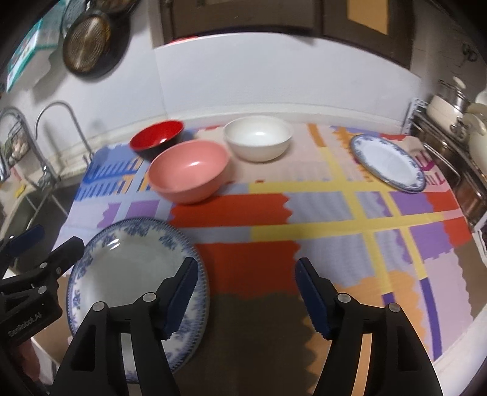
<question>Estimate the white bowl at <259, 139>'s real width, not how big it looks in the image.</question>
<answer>~116 mm</answer>
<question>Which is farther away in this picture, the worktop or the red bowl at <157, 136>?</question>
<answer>The red bowl</answer>
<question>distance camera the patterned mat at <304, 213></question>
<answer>~258 mm</answer>
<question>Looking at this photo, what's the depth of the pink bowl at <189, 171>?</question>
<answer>~303 mm</answer>
